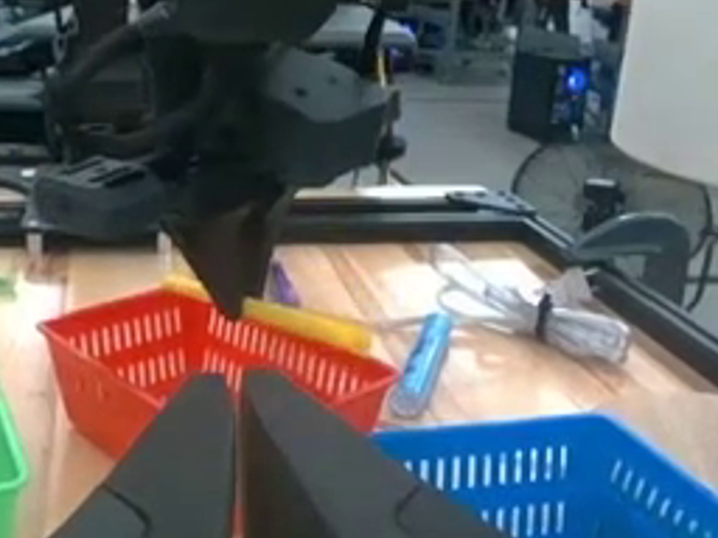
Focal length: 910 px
From where the picture was taken, pixel 63,469 is about 17 in away.
The distance between the camera and pixel 615,318 comes out to 24 in.
Of pixel 15,472 and pixel 587,416, nearest the camera position is pixel 15,472.
The camera is separated from pixel 410,348 by 24 in.
Pixel 677,483 sits 15 in from the camera.
The distance between the lens and pixel 276,163 is 15 in.
